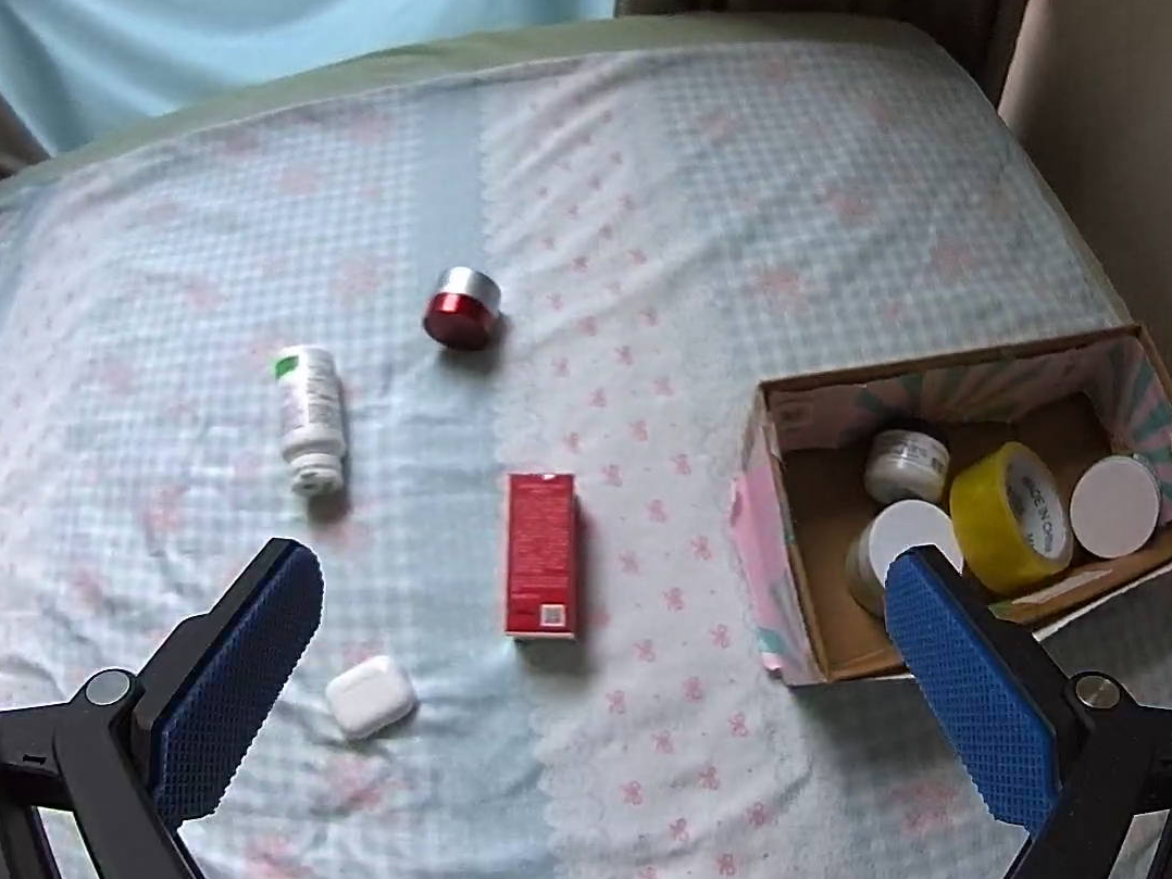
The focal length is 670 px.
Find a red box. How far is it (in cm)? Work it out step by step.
Pixel: (539, 554)
Endpoints: (505, 556), (580, 556)
Size in pixels = 580 − 505 = 75 px
Actual size ≈ 4.7 cm
Distance = focal length × actual size / size in pixels = 670 × 4.7 / 75 = 42.0 cm
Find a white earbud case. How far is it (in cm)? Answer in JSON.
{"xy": [372, 694], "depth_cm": 38.4}
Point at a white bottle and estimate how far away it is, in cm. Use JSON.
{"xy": [309, 418], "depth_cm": 46.3}
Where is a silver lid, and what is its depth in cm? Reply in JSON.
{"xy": [470, 284], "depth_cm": 51.2}
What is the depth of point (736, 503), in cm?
43.7
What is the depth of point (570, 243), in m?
0.584
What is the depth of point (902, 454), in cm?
40.8
